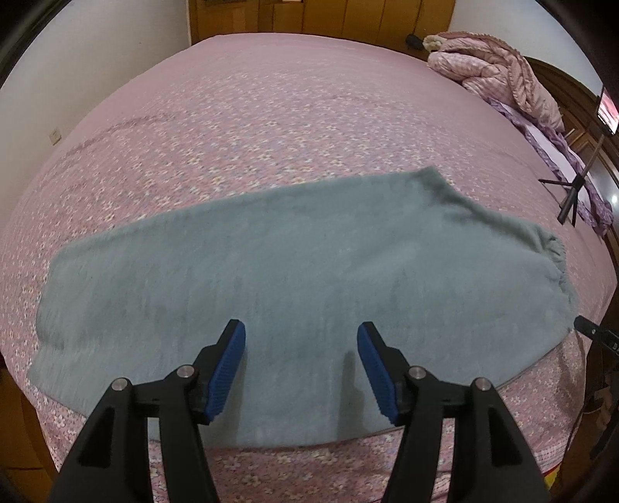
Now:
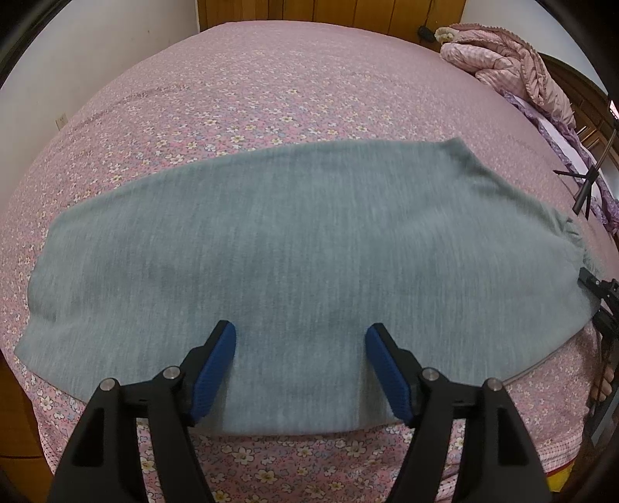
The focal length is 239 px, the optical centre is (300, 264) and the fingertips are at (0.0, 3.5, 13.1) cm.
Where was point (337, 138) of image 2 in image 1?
[311, 176]
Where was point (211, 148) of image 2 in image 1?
[195, 191]
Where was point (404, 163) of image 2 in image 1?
[374, 199]
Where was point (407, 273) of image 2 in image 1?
[368, 309]
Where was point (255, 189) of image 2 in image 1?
[233, 236]
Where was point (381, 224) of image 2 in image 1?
[345, 265]
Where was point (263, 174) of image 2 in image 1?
[240, 220]
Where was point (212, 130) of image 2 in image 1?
[196, 171]
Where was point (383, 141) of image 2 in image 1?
[354, 177]
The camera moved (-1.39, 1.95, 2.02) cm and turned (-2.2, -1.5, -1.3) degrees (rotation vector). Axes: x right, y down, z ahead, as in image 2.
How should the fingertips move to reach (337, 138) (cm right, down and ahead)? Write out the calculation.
Match in image 1: (311, 176)
Lens distortion: too large to triangulate
Depth ≈ 17.7 cm
Right of the camera ≈ 3.1 cm
Down from the camera ≈ -10.5 cm
From the fingertips = (right, down, depth) - fingertips = (3.1, -10.5, 17.7) - (0.0, 3.5, 13.1) = (3.1, -14.0, 4.6) cm
If I closed now, would that point be between the fingertips? no
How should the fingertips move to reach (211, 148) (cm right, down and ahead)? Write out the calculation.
Match in image 1: (195, 191)
Lens distortion: too large to triangulate
Depth ≈ 16.3 cm
Right of the camera ≈ -7.0 cm
Down from the camera ≈ -9.1 cm
From the fingertips = (right, down, depth) - fingertips = (-7.0, -9.1, 16.3) - (0.0, 3.5, 13.1) = (-7.0, -12.6, 3.2) cm
If I closed now, would that point be between the fingertips? no
